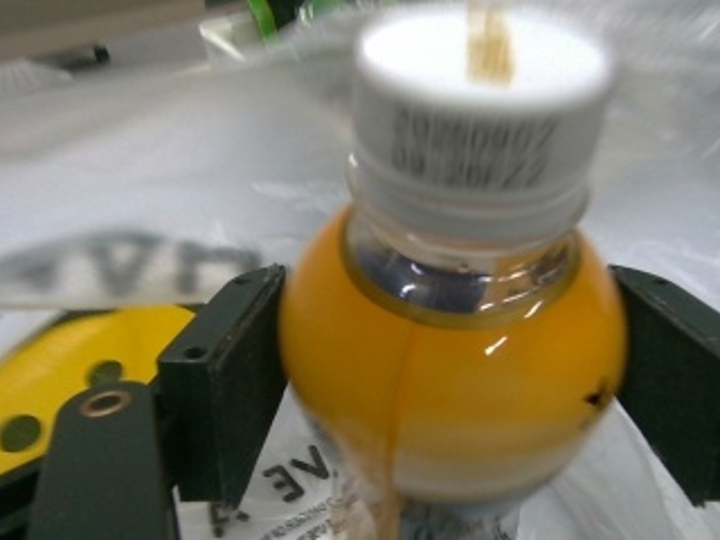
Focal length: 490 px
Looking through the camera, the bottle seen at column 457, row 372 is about sixty-two millimetres away.
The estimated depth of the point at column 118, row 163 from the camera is three hundred thirty-eight millimetres.
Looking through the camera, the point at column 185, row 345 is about seventy-three millimetres away.
